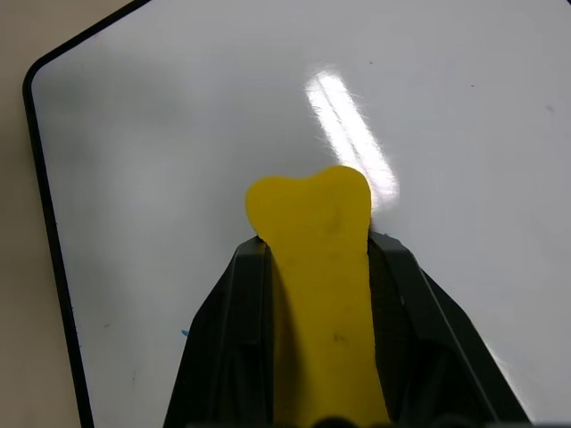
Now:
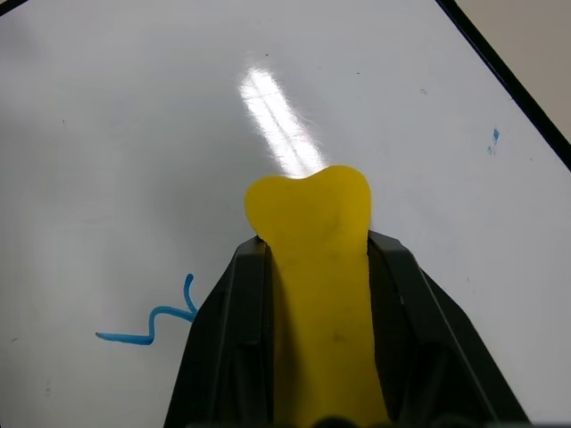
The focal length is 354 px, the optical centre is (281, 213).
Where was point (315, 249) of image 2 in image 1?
moved
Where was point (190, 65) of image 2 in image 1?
[287, 87]
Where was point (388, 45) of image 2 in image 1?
[496, 77]
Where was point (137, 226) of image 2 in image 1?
[224, 241]
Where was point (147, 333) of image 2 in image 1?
hidden
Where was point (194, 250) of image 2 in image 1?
hidden
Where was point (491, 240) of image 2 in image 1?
out of view
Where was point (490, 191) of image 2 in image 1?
out of view
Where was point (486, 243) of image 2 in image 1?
out of view
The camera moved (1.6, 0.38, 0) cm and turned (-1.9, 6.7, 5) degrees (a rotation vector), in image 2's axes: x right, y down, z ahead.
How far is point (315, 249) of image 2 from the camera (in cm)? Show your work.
Same point in image 1: it moved, so can't triangulate
Estimated depth ≈ 8.9 cm
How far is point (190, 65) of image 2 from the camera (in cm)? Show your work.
Same point in image 1: (287, 87)
Lens distortion: small
With the camera's turn undone = (287, 87) rotated by (1.9, -6.7, -5) degrees = (234, 74)
Shift in x = 234 - 190 = 44 px
Pixels from centre = 234 - 281 = -47 px
Depth = (focal length × move right - pixels from centre × move ahead) / shift = (354 × 1.6 - (-47) × 0) / 44 = (566.4 - 0) / 44 = 566.4 / 44 = 12.9 cm
